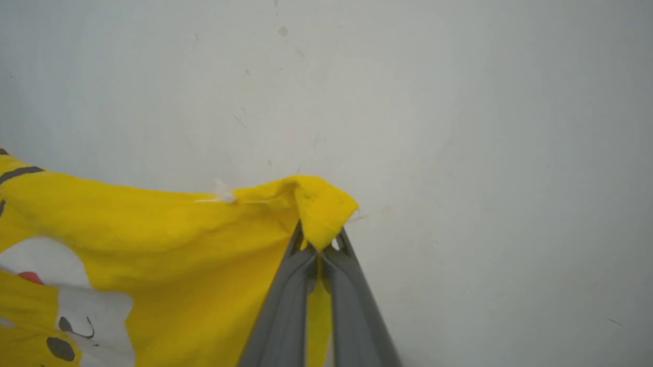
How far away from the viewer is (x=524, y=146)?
38.5 centimetres

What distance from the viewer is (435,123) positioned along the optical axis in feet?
1.372

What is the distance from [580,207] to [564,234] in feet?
0.154

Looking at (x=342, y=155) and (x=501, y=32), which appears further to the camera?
(x=342, y=155)

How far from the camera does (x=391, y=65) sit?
1.370ft

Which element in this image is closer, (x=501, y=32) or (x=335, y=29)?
(x=501, y=32)

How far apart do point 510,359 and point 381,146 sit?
0.480 m

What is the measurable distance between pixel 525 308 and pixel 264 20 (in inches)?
26.68

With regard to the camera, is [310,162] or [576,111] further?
[310,162]

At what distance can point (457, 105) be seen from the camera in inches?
15.80

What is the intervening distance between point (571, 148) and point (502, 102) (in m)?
0.116

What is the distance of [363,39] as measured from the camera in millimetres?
420

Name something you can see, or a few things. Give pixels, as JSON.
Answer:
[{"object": "shirt", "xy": [169, 231]}]

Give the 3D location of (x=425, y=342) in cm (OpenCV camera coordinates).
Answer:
(20.8, 33.4, 51.7)

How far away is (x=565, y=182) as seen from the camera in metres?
0.377

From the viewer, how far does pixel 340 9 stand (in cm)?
41.8

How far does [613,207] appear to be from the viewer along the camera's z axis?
363 millimetres

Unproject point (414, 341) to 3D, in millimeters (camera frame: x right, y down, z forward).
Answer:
(189, 336, 525)
